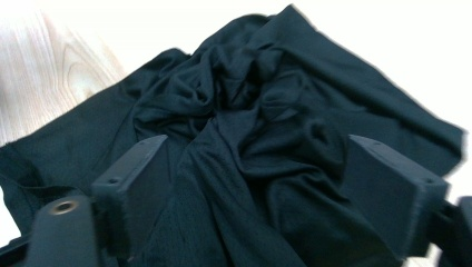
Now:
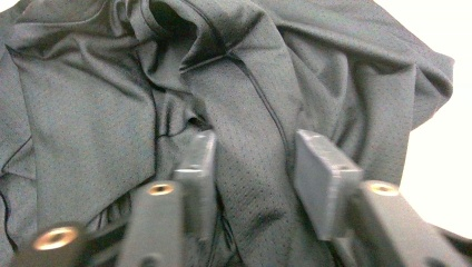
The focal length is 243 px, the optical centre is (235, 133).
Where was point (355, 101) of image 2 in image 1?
hidden
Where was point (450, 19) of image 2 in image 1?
[458, 100]
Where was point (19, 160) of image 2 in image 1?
hidden
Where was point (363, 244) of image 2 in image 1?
on the gripper
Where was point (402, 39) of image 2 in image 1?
[422, 118]
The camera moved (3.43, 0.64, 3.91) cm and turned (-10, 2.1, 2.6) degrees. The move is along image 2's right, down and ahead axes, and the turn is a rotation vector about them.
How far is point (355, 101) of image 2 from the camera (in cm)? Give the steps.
In image 1: hidden, so can't triangulate
Depth ≈ 11.8 cm
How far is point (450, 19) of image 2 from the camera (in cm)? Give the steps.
In image 1: (458, 100)
Lens distortion: small
With the camera's turn undone = (458, 100) rotated by (10, -2.1, -2.6) degrees = (448, 47)
Shift in y = 47 − 19 = 28 px
Pixels from centre = 47 − 133 = -86 px
Depth = (focal length × move down − pixels from centre × move ahead) / shift = (243 × 0.64 − (-86) × 3.91) / 28 = (155.52 − (-336.26)) / 28 = 491.78 / 28 = 17.6 cm
